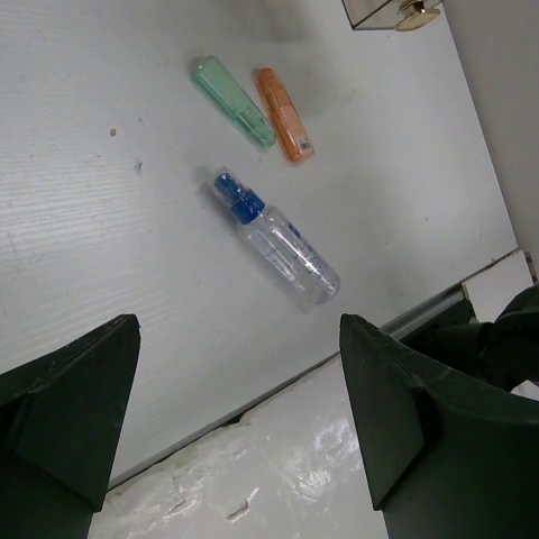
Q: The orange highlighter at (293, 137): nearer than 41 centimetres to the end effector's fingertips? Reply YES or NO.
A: YES
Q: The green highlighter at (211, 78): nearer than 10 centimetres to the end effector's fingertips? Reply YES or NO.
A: NO
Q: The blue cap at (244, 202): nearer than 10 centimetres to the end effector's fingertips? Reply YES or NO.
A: NO
